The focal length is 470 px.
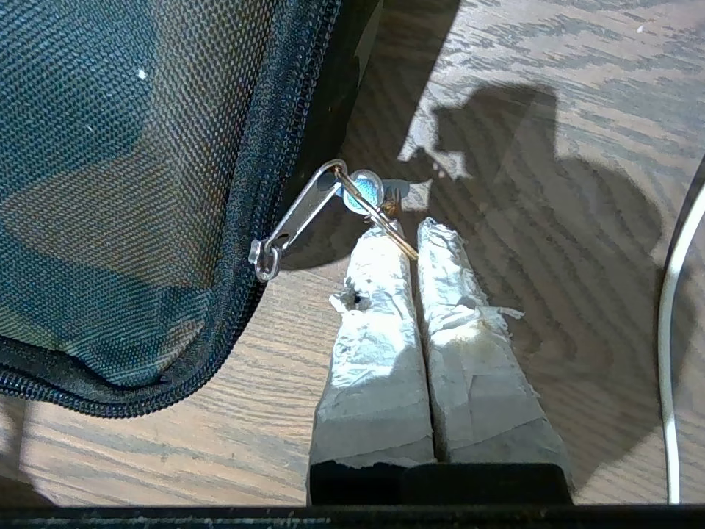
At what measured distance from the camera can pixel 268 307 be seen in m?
0.31

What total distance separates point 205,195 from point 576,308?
263mm

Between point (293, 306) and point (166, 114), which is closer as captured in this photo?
point (166, 114)

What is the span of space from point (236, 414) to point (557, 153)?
27.8cm

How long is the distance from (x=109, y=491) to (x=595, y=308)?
39.5 centimetres

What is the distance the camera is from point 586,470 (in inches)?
13.44

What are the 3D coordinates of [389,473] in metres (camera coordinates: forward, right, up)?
(0.068, 0.005, -0.030)

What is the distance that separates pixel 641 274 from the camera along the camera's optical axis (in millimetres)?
286

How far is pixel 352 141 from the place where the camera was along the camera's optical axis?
276 millimetres

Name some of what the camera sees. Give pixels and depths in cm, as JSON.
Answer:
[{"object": "bag", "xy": [81, 184], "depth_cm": 11.3}]

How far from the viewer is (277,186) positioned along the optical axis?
0.12 meters

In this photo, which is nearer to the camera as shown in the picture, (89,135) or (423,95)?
(89,135)

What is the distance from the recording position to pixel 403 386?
8.0 centimetres

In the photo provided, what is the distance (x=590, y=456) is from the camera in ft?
1.11

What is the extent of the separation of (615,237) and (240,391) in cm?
27.0

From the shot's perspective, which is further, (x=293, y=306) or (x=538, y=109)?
(x=293, y=306)

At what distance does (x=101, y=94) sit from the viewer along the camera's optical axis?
0.10 metres

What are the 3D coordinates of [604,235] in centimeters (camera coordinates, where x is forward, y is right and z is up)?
(28.2, 15.3, 1.8)
